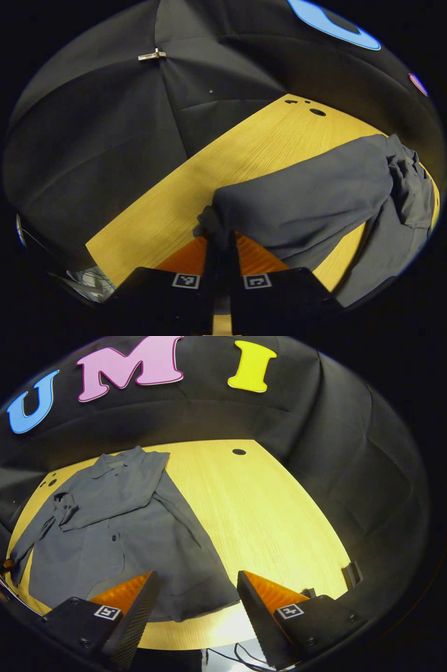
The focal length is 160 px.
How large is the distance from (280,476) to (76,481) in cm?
71.5

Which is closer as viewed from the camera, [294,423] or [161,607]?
[161,607]

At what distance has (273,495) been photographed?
1.377 feet

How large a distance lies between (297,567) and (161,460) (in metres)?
0.501

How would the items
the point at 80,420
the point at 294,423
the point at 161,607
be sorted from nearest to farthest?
1. the point at 161,607
2. the point at 80,420
3. the point at 294,423

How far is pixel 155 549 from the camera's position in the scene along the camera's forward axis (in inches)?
10.33

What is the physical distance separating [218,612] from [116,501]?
372 millimetres

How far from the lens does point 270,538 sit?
12.57 inches

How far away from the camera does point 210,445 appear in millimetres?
608

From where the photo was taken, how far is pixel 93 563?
8.28 inches

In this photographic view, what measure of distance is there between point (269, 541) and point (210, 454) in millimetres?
408

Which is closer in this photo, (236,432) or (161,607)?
(161,607)

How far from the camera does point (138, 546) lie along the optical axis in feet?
0.854

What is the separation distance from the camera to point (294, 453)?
708 mm

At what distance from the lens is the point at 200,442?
2.041 feet

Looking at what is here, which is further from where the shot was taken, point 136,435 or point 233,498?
point 136,435

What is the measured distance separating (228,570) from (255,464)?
0.412m

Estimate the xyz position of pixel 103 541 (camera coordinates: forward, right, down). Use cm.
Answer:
(24.9, -25.0, 9.0)

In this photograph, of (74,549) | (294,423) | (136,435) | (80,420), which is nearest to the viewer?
(74,549)

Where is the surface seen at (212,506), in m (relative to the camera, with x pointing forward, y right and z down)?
(0.372, -0.026, 0.005)

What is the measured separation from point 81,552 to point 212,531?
30.3 centimetres

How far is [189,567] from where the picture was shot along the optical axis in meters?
0.246

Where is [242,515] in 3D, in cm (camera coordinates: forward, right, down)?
(35.8, 4.4, 3.1)
